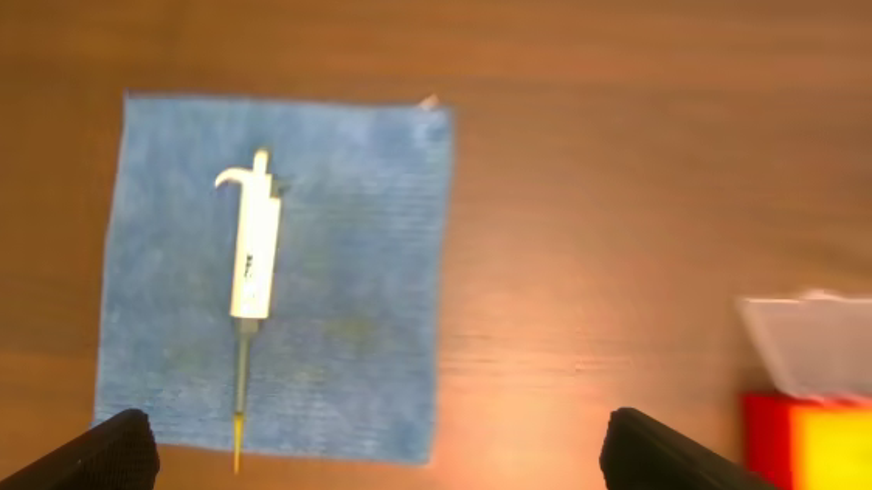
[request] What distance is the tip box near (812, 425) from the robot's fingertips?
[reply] Distance is 436 millimeters.
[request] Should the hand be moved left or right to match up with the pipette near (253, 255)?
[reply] Left, as far as I can tell.
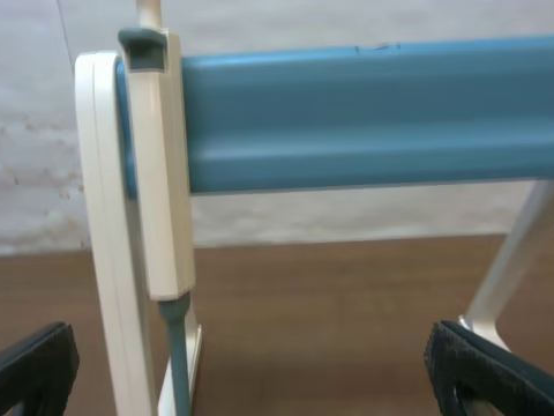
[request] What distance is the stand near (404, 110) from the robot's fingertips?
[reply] Distance is 142 millimeters.
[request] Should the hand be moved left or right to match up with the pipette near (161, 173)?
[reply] Left, as far as I can tell.
